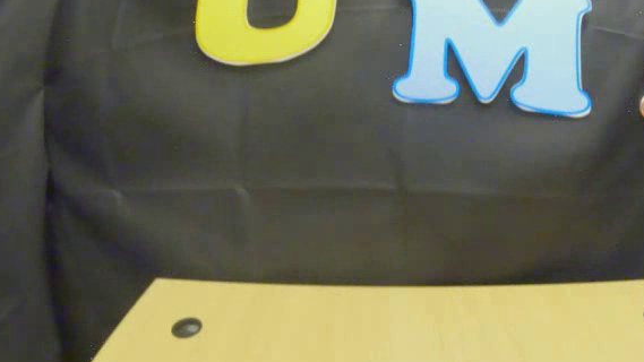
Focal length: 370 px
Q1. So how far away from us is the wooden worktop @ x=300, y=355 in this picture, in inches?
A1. 20 in

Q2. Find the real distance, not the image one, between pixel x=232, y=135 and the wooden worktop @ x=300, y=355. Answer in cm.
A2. 50 cm

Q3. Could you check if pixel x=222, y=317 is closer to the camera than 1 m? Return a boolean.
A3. True

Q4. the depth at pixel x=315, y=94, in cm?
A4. 69 cm

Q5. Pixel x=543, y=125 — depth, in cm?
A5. 61 cm

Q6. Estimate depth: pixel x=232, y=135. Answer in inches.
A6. 29 in

